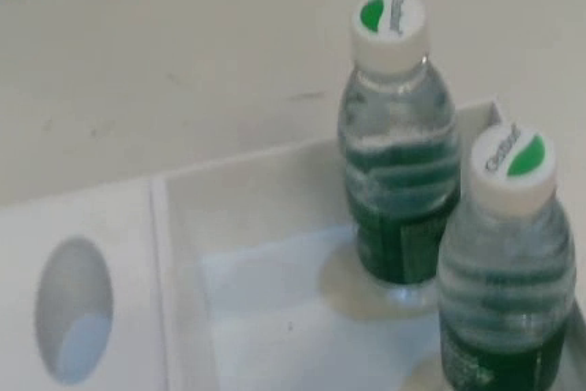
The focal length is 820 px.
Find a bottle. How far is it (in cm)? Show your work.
Position in the image: (506, 259)
Edge pixels: (438, 273), (575, 273)
Apparent size = 575 − 438 = 137 px
Real size ≈ 5.7 cm
Depth = focal length × real size ÷ apparent size = 820 × 5.7 ÷ 137 = 34.1 cm
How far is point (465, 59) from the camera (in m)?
0.60
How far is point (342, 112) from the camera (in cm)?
37.9
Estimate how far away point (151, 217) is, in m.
0.45
